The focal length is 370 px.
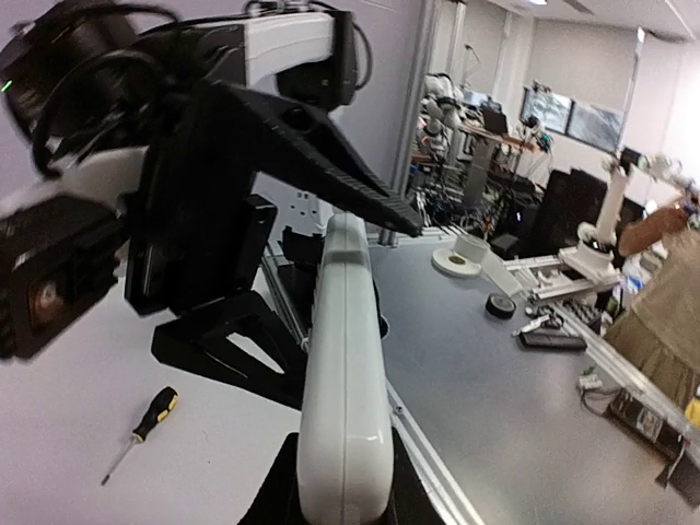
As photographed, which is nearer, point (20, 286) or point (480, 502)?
point (20, 286)

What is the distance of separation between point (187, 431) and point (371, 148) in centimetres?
62.7

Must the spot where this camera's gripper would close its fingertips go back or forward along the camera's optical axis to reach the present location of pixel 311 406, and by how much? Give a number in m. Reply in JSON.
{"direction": "back", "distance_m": 0.029}

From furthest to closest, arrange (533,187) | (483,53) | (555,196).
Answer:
(483,53) → (533,187) → (555,196)

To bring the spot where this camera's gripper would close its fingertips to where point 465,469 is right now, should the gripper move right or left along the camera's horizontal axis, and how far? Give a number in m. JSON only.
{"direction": "right", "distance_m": 0.153}

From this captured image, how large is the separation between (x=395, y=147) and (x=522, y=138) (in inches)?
87.78

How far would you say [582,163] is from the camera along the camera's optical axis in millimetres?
4235

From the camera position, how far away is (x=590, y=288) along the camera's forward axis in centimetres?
80.0

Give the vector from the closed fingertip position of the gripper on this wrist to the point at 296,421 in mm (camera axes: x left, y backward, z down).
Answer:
(54, -348, 158)

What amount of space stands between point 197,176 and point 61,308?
6.8 cm

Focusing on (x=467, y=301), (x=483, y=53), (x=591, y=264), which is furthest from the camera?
(x=483, y=53)

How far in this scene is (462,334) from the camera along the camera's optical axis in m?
0.627

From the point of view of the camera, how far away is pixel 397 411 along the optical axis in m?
0.460

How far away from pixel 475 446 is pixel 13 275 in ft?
1.627

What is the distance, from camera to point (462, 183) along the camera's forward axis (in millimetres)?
3308

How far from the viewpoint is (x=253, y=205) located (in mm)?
171

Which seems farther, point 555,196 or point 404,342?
point 555,196

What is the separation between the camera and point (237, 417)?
43.1 cm

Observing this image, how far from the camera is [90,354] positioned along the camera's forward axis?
0.464 meters

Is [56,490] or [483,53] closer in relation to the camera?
[56,490]

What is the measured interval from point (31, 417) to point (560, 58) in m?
6.036

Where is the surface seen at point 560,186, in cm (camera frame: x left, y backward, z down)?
(-101.6, -149.2, -31.9)

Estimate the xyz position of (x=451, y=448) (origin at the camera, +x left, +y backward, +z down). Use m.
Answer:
(-0.140, -0.413, 0.243)

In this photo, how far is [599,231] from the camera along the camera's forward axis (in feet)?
2.785

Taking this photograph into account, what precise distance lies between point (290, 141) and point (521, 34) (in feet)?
20.287

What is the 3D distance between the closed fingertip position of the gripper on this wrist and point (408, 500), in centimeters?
3.7

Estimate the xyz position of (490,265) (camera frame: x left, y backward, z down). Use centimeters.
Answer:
(-35.1, -82.2, 2.2)
